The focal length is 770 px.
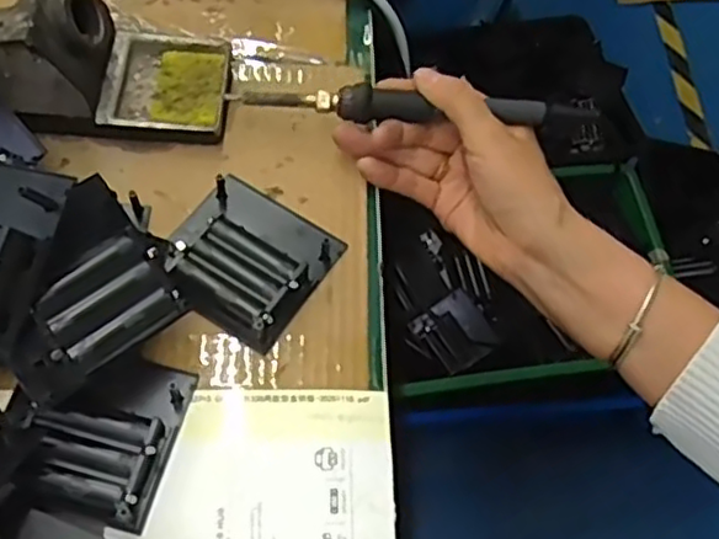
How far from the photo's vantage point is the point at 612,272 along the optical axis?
398 mm

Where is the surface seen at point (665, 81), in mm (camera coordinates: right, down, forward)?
(628, -385, 1570)

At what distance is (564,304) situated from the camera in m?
0.411

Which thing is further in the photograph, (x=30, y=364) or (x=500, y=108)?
(x=500, y=108)

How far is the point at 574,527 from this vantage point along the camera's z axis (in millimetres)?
1084

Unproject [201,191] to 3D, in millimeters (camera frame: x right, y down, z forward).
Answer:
(-88, -44, 427)

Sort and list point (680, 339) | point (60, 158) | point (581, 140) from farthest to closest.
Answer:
point (581, 140) > point (60, 158) > point (680, 339)

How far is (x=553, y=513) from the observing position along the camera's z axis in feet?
3.596

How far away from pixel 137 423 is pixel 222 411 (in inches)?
1.61

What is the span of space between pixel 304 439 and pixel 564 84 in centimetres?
83.6

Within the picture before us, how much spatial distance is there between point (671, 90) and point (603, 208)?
2.188 ft

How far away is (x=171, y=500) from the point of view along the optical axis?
13.79 inches

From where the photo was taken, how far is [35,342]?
33.0 centimetres

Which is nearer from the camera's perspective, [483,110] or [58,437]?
[58,437]

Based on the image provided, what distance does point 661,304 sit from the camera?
39.7 centimetres

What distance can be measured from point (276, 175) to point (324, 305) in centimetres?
8.8

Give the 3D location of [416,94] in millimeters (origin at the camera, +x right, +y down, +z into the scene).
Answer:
(32, -99, 431)

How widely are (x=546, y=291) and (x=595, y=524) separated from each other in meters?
0.780

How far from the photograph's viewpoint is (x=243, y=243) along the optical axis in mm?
400

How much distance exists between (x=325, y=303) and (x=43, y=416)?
146mm

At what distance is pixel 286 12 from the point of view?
19.74 inches

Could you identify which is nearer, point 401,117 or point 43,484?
point 43,484

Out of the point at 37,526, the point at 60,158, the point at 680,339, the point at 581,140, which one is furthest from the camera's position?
the point at 581,140
